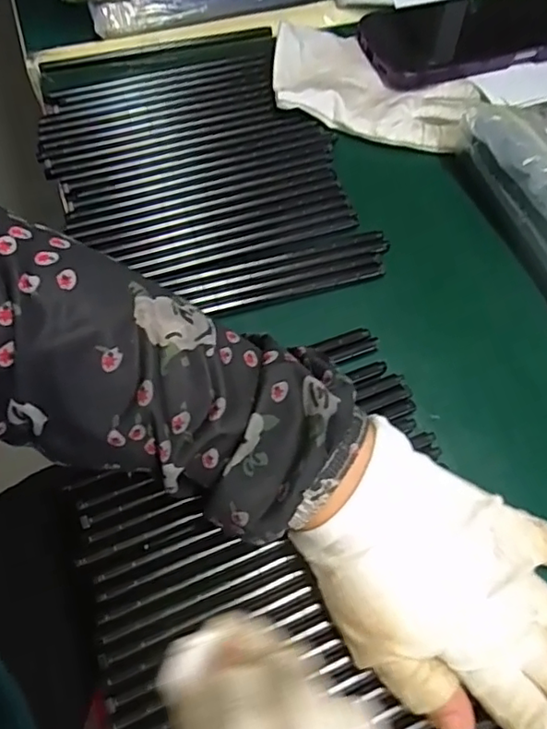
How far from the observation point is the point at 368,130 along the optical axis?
1.313ft

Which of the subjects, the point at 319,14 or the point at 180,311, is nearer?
the point at 180,311

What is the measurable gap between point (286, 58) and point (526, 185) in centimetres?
20.0

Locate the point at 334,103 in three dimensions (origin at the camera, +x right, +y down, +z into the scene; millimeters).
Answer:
(42, -179, 402)

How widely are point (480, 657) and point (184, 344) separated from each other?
16.6 cm

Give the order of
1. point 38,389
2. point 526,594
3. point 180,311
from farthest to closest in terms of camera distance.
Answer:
1. point 526,594
2. point 180,311
3. point 38,389

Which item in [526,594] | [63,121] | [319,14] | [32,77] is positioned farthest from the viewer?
[319,14]

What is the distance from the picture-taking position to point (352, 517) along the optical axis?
22.3cm

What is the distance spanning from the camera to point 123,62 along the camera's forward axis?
1.428ft

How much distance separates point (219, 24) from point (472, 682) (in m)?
0.470

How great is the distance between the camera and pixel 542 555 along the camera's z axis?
0.262 metres

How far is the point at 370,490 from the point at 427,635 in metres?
0.059

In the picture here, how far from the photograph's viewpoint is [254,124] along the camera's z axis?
401 millimetres

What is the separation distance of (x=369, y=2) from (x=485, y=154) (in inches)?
8.16

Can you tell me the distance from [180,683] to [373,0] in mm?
500

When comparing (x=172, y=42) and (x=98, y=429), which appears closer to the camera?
(x=98, y=429)

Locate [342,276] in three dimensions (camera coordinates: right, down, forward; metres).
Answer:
(0.041, -0.052, 0.346)

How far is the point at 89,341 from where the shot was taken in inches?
7.73

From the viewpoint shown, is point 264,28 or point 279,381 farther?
point 264,28

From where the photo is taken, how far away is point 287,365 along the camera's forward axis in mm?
223

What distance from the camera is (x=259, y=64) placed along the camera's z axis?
16.75 inches

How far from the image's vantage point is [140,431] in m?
0.209

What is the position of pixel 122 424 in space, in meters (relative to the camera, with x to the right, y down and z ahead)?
(-0.054, 0.021, 0.205)
